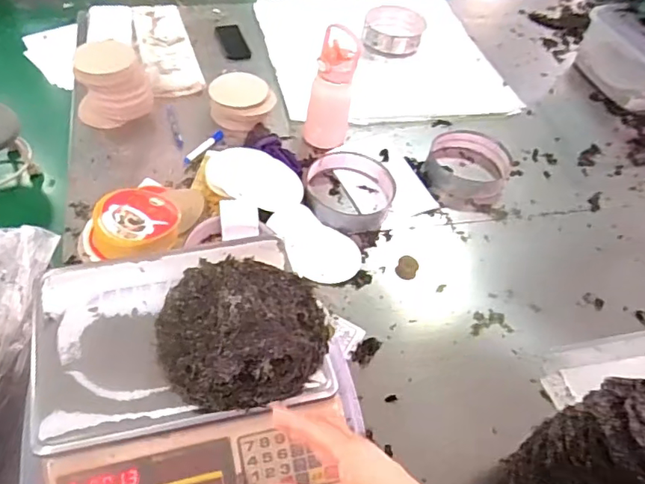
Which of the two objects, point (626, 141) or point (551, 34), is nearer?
point (626, 141)

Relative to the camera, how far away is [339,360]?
73.6cm

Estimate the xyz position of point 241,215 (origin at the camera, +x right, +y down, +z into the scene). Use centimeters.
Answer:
(-15.2, -4.8, 96.2)

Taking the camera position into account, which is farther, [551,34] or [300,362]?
[551,34]

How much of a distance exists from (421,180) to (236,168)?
1.384 ft

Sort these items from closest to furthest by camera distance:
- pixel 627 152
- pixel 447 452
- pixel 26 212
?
pixel 447 452 < pixel 627 152 < pixel 26 212

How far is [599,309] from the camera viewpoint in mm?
1086

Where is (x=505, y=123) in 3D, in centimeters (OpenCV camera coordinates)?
(45.2, -29.7, 144.3)

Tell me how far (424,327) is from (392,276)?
0.117 m

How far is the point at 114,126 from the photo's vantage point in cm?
119.0

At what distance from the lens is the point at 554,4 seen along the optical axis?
191.8 centimetres

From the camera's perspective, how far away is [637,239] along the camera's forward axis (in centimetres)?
121.3

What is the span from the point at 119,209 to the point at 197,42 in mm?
777

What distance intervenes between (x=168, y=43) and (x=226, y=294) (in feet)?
3.544

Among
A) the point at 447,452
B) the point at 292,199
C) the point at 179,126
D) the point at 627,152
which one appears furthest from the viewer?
the point at 627,152

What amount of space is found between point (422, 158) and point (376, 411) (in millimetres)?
639

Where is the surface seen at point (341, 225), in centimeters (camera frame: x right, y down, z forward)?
(3.2, -3.2, 109.9)

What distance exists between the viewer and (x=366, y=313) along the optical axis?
99.0 cm

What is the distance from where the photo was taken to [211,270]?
590 millimetres

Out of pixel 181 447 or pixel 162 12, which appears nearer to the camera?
pixel 181 447

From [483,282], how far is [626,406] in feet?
1.590

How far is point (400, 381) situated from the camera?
0.909m

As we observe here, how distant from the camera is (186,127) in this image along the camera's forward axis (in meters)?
1.219
